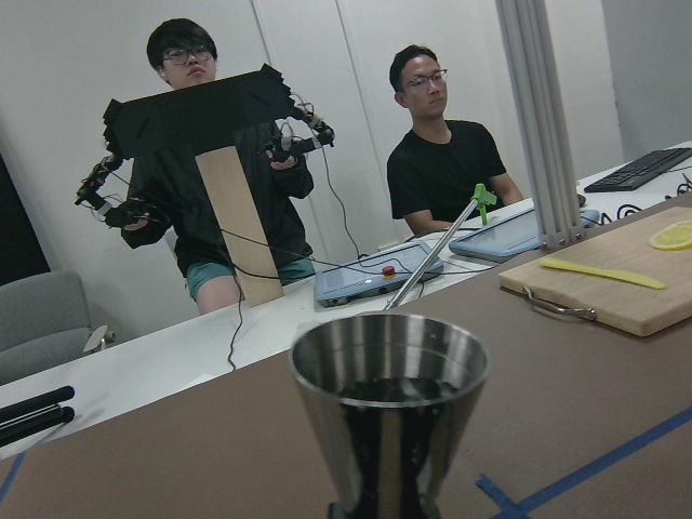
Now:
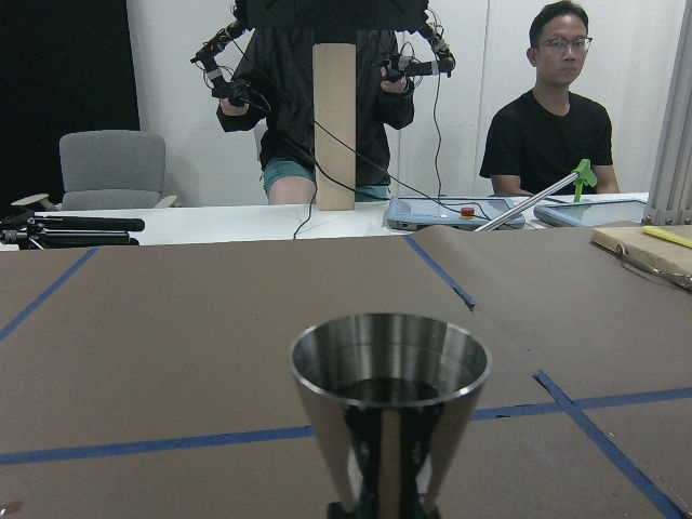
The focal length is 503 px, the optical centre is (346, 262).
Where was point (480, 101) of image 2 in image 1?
[373, 145]
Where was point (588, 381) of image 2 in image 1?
[527, 469]
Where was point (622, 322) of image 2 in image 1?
[544, 382]
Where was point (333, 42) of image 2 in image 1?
[213, 149]
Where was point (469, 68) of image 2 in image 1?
[353, 119]
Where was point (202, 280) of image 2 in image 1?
[141, 463]
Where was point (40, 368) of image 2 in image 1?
out of view
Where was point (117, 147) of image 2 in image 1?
[29, 296]
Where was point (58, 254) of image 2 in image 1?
out of view
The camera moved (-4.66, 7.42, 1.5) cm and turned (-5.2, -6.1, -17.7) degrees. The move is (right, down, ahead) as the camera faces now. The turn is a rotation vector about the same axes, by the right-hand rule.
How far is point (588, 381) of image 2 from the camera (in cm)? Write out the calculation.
Same point in image 1: (527, 469)
Lens distortion: small
Corrected for the turn = (527, 469) rotated by (5.2, 6.1, 17.7) degrees = (515, 477)
Parallax in y = 477 - 381 = 96 px
Pixels from centre = 477 - 262 = 215 px
Depth = (focal length * move down - pixels from centre * move ahead) / parallax = (503 * 7.42 - 215 * 1.5) / 96 = (3732.26 - 322.5) / 96 = 3409.76 / 96 = 35.5 cm
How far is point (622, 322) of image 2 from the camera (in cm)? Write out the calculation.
Same point in image 1: (544, 382)
Lens distortion: small
Corrected for the turn = (544, 382) rotated by (5.2, 6.1, 17.7) degrees = (562, 403)
Parallax in y = 403 - 322 = 81 px
Pixels from centre = 403 - 262 = 141 px
Depth = (focal length * move down - pixels from centre * move ahead) / parallax = (503 * 7.42 - 141 * 1.5) / 81 = (3732.26 - 211.5) / 81 = 3520.76 / 81 = 43.5 cm
